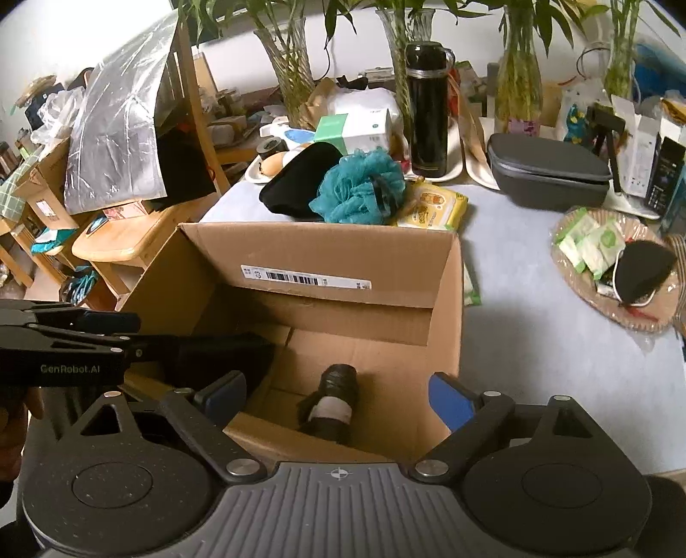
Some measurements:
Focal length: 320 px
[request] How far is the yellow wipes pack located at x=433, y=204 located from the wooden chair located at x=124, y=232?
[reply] 72.4 cm
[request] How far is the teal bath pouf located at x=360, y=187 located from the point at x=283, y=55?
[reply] 42.2 cm
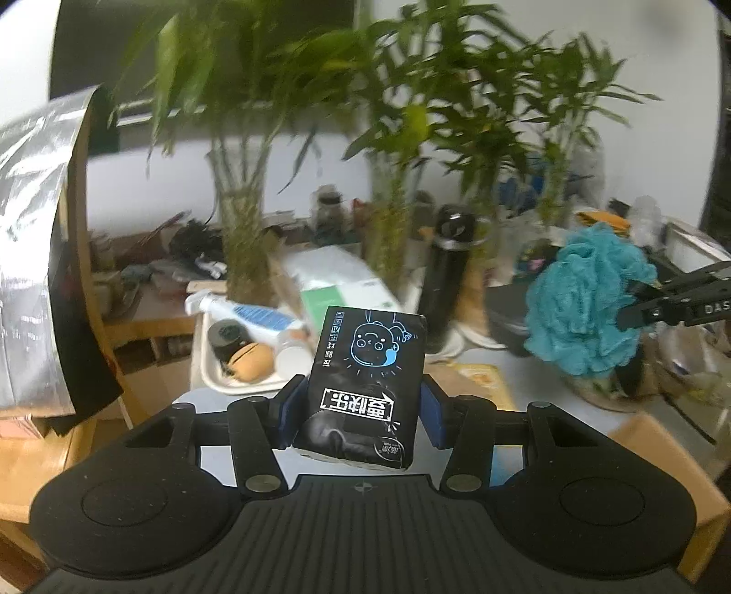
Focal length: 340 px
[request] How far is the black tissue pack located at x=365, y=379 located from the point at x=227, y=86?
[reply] 44.2 cm
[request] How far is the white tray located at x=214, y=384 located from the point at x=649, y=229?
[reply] 115.3 cm
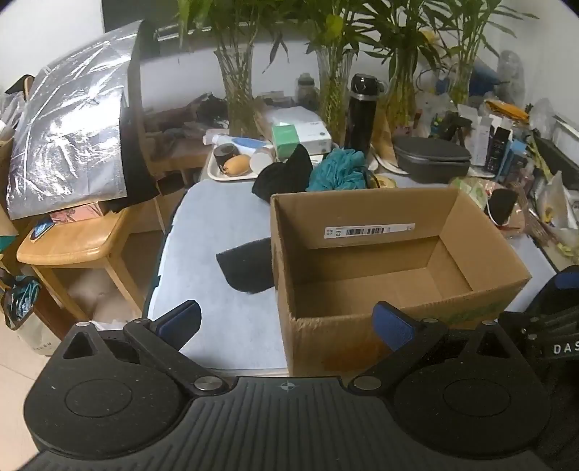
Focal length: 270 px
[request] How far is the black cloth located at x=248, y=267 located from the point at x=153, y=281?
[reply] 19.4 cm
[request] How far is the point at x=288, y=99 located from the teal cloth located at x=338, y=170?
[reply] 74.5 cm
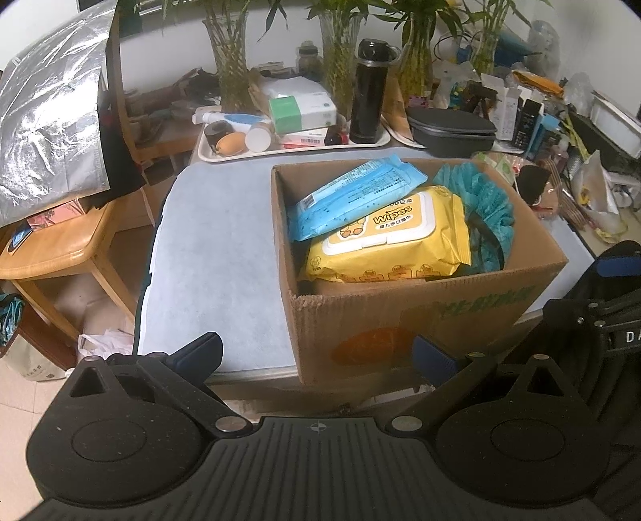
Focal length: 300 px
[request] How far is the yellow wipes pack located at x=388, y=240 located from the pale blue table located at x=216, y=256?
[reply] 28.1 cm
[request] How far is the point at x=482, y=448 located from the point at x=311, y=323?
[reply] 15.8 cm
